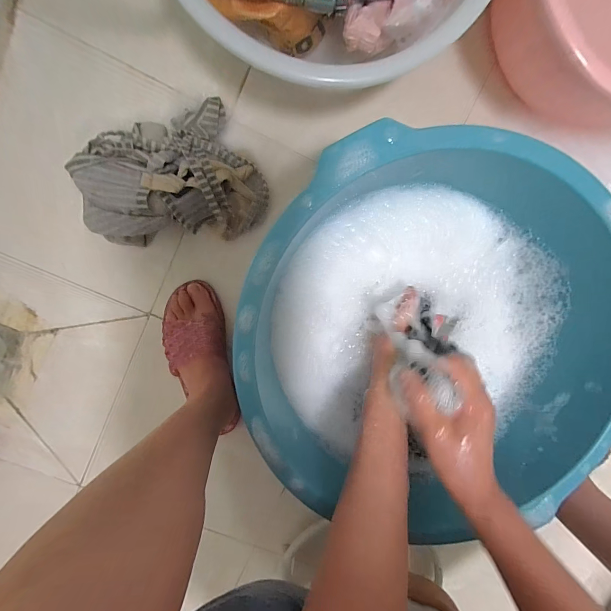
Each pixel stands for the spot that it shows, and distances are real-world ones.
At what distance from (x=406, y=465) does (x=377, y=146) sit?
0.283 metres

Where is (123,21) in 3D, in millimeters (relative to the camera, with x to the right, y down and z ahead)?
(-231, -362, 399)

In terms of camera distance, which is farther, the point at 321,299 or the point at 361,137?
the point at 321,299

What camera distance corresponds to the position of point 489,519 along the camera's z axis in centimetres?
24.8

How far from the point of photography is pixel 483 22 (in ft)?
1.284

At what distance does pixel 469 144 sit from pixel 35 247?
0.544 meters

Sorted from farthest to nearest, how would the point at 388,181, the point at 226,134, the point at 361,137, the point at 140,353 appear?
the point at 140,353 → the point at 226,134 → the point at 388,181 → the point at 361,137

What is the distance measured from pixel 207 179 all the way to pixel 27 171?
0.231 meters

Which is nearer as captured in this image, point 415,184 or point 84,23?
point 415,184

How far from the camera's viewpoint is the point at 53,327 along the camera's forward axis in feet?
1.503

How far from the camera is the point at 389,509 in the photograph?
268mm

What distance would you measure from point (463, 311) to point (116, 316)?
49.0 centimetres

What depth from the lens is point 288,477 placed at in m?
0.291

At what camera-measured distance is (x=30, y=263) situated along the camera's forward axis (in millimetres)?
440

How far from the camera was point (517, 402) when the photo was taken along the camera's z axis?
0.403 m

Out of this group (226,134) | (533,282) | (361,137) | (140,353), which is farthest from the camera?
(140,353)

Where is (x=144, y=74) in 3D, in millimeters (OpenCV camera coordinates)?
(-210, -302, 410)

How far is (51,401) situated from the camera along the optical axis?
1.542 feet

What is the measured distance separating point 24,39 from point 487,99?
603 mm

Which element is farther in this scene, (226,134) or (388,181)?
(226,134)

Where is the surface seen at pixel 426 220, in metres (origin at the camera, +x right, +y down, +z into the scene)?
(0.137, -0.097, 0.355)

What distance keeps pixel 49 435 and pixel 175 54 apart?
0.562 metres

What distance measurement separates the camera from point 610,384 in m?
0.319
